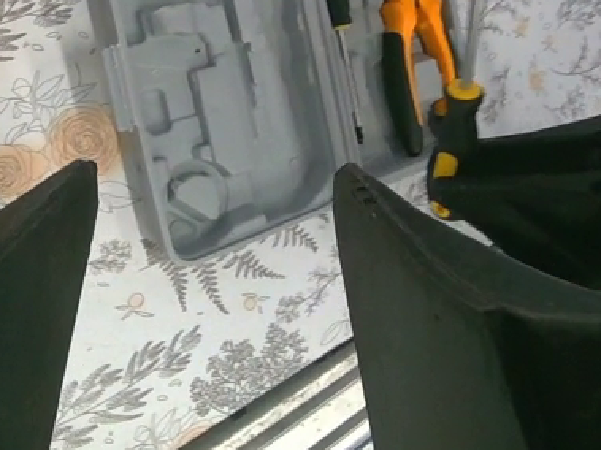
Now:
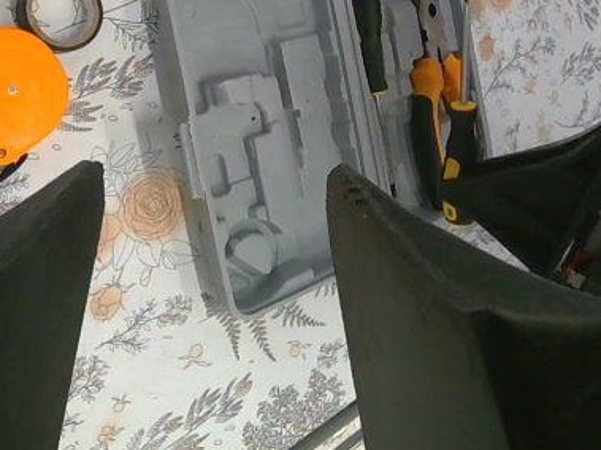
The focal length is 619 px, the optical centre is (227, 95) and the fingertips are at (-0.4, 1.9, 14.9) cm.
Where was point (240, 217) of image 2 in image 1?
[183, 158]
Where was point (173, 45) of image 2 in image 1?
out of view
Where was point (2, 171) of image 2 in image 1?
out of view
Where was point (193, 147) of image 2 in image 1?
[125, 77]
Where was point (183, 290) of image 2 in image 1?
[120, 235]
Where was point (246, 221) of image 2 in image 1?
[191, 162]
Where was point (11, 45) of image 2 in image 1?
out of view
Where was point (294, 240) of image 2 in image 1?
[246, 184]
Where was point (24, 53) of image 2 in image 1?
out of view
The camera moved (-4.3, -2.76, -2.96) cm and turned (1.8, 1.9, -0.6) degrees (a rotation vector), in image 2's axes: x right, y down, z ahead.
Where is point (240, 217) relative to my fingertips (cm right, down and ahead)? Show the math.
In image 1: (183, 158)
Lens distortion: small
Without the rotation = (183, 158) rotated by (-1.8, -1.9, 0.6) degrees = (161, 177)
Shift in x = 161 - 240 = -79 px
Pixels from centre = 161 - 227 = -66 px
Depth = (focal length * move right - pixels from centre * move ahead) / shift = (619 * (-4.3) - (-66) * (-2.96)) / (-79) = (-2661.7 - 195.36) / (-79) = -2857.06 / (-79) = 36.2 cm
Right of the camera = (x - centre x) * depth / focal length = (240 - 227) * 36.2 / 619 = 0.8 cm
Down from the camera = (y - centre y) * depth / focal length = (217 - 95) * 36.2 / 619 = 7.1 cm
Offset = (right, down, depth) - fingertips = (0.8, 7.1, 36.2) - (-0.4, 1.9, 14.9) = (1.2, 5.2, 21.3) cm
Between the fingers? no
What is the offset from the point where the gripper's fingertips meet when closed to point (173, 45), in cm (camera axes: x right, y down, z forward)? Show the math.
In image 1: out of view, so can't triangulate
Depth ~ 33.4 cm
Right of the camera = (x - centre x) * depth / focal length = (173 - 227) * 33.4 / 619 = -2.9 cm
Down from the camera = (y - centre y) * depth / focal length = (45 - 95) * 33.4 / 619 = -2.7 cm
Offset = (right, down, depth) - fingertips = (-2.9, -2.7, 33.4) - (-0.4, 1.9, 14.9) = (-2.5, -4.6, 18.5) cm
Between the fingers? no
